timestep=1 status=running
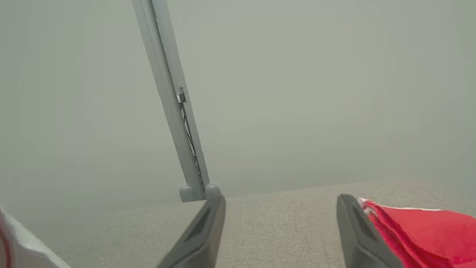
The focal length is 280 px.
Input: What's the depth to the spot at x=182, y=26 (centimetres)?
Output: Approx. 66.4 centimeters
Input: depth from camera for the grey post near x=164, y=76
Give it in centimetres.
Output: Approx. 70.9 centimeters
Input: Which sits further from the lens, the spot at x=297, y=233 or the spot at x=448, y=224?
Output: The spot at x=297, y=233
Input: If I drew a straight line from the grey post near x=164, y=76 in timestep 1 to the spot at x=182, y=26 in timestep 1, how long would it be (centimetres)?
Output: Approx. 12.1 centimeters
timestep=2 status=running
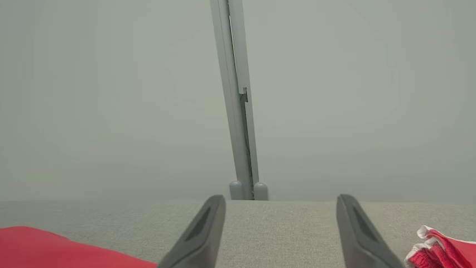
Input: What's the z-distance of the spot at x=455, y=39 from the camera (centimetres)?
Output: Approx. 54.9 centimeters
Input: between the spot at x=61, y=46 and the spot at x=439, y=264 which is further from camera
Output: The spot at x=61, y=46
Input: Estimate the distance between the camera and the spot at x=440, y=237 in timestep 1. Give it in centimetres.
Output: Approx. 21.7 centimeters
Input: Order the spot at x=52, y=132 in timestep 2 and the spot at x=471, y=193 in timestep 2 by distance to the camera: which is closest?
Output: The spot at x=471, y=193 in timestep 2
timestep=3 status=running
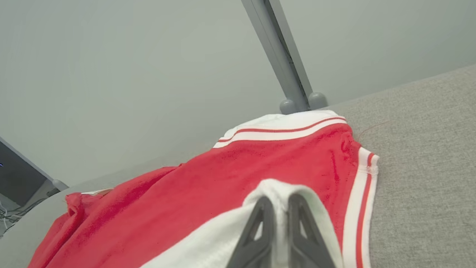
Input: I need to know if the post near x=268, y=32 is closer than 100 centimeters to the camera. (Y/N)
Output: Y
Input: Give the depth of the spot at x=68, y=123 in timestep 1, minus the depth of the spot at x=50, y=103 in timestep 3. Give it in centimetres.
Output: -14.5 centimeters
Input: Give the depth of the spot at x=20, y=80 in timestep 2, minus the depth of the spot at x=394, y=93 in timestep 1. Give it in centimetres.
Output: 21.8 centimeters
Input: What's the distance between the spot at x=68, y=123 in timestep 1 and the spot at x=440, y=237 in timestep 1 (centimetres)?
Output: Approx. 82.2 centimeters
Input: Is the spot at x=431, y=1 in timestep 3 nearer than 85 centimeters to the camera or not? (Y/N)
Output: Y
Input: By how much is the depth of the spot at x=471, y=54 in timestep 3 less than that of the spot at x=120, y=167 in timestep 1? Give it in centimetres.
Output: 29.6 centimeters
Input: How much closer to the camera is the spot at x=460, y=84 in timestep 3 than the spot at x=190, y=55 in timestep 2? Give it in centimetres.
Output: 49.2 centimeters
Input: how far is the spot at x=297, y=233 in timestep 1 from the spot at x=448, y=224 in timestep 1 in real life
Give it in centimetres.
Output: Approx. 16.4 centimeters
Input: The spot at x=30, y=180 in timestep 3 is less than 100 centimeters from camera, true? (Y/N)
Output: N
